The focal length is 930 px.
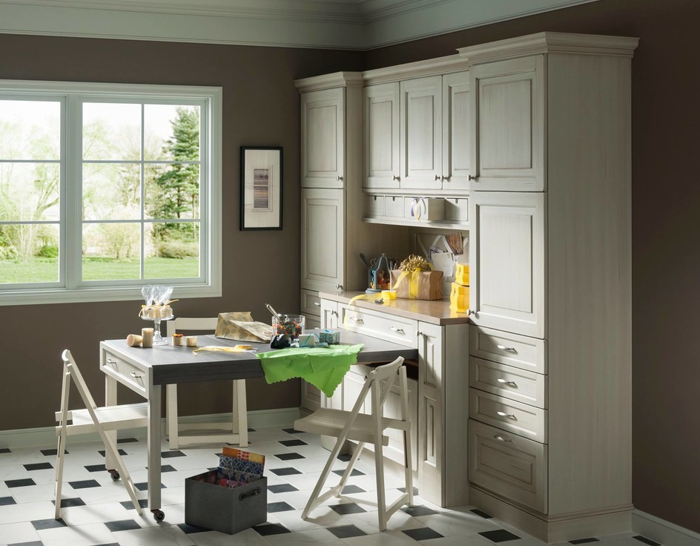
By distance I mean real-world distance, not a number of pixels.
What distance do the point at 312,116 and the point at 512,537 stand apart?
3152mm

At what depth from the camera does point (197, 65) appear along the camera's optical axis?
6028 mm

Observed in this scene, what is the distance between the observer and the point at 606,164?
4.15m

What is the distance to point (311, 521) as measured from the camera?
432cm

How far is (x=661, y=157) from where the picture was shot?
4.03 m

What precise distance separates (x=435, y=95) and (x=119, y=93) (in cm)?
211

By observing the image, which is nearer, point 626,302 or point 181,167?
point 626,302

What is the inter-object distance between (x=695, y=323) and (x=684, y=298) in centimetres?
11

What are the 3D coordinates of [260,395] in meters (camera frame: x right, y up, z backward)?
(-0.62, -0.84, -6.36)

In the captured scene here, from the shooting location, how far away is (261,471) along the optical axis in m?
4.29

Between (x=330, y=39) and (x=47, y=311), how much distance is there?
8.60ft

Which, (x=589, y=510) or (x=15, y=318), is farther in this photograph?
(x=15, y=318)

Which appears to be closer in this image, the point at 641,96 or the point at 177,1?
the point at 641,96

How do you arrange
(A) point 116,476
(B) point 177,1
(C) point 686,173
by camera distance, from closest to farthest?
(C) point 686,173 → (A) point 116,476 → (B) point 177,1

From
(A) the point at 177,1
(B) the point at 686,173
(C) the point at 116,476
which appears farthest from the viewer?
(A) the point at 177,1

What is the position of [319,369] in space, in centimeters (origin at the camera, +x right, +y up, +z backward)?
(-14, -47, -445)

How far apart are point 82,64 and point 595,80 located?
3213 mm

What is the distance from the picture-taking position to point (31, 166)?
227 inches

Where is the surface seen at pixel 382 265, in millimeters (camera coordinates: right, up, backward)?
(199, 43, -5701)

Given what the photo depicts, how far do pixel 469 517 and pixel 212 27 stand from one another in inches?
139

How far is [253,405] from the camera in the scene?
6.35m

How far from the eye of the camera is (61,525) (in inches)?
167

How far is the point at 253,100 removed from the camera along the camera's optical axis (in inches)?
244
